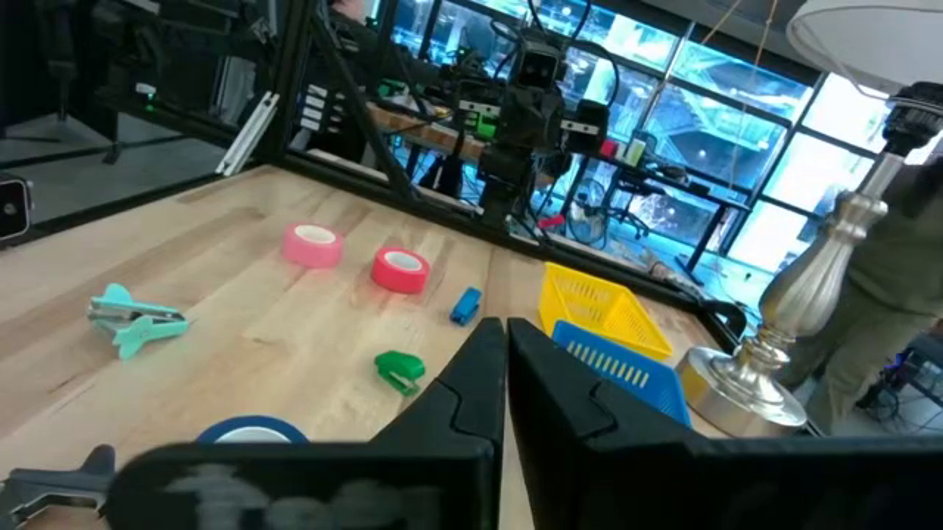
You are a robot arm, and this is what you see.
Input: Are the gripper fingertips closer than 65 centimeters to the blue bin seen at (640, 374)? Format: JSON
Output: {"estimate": true}
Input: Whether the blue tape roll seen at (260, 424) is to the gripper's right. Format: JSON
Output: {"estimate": false}
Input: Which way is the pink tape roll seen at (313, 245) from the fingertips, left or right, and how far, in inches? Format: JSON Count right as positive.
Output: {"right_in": -7}
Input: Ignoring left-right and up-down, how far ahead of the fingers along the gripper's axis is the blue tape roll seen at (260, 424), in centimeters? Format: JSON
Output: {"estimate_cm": 12}
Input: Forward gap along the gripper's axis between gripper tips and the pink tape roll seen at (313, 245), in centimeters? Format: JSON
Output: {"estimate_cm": 37}
